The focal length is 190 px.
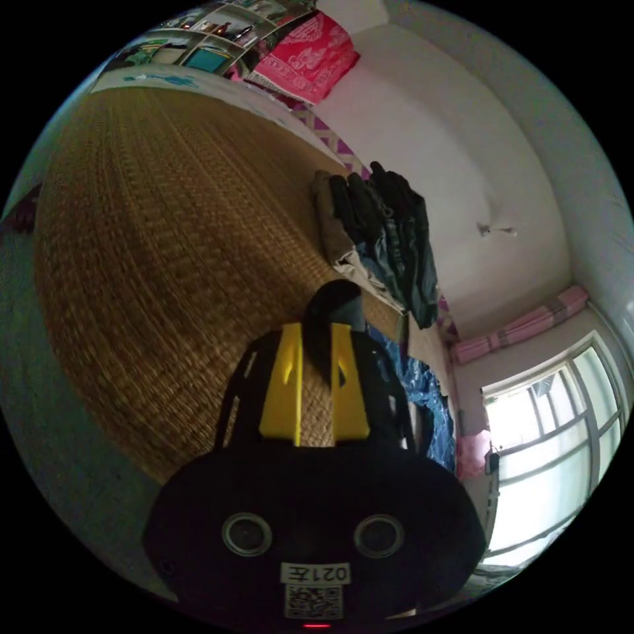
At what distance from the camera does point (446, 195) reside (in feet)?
5.645

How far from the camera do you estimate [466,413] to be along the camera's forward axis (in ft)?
5.900

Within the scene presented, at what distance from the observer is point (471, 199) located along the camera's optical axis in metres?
1.637

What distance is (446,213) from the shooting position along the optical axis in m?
1.871

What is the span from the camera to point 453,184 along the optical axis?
1603mm

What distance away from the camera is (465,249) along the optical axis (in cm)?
207.8

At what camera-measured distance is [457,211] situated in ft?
5.905

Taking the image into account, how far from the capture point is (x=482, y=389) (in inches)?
73.88

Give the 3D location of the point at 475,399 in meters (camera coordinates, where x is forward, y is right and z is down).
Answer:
(1.858, 2.044, 1.035)

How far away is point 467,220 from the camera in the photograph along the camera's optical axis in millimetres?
1830
